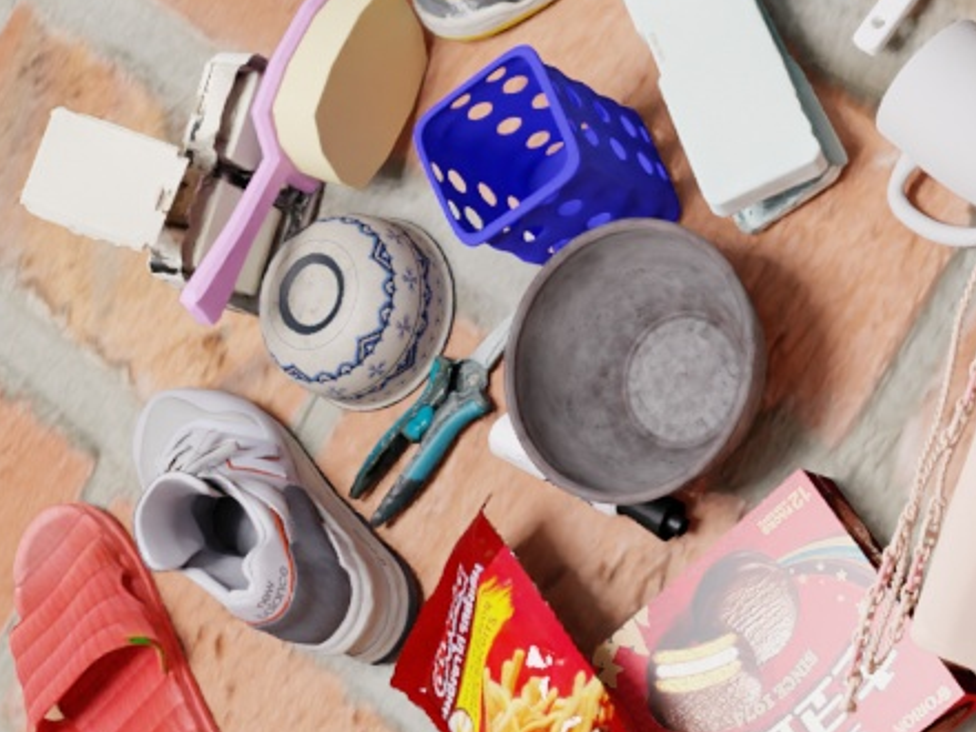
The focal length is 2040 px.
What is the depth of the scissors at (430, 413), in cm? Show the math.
Edge pixels: (509, 324), (369, 518)
Physical size across the view ≈ 13.5 cm
Size in the image = √((509 − 369)² + (518 − 324)²) = 239 px
Distance from the camera = focal length × physical size ÷ size in the image = 2040 × 13.5 ÷ 239 = 115.2 cm
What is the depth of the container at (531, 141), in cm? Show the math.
Edge pixels: (490, 60), (574, 238)
Physical size across the view ≈ 10.4 cm
Size in the image = √((574 − 490)² + (238 − 60)²) = 197 px
Distance from the camera = focal length × physical size ÷ size in the image = 2040 × 10.4 ÷ 197 = 107.7 cm
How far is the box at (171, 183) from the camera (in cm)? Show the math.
Edge pixels: (57, 107), (302, 229)
Physical size across the view ≈ 15.9 cm
Size in the image = √((302 − 57)² + (229 − 107)²) = 274 px
Distance from the camera = focal length × physical size ÷ size in the image = 2040 × 15.9 ÷ 274 = 118.4 cm
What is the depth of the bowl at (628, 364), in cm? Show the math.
Edge pixels: (623, 220), (623, 508)
Physical size across the view ≈ 14.8 cm
Size in the image = 508 − 220 = 288 px
Distance from the camera = focal length × physical size ÷ size in the image = 2040 × 14.8 ÷ 288 = 104.8 cm
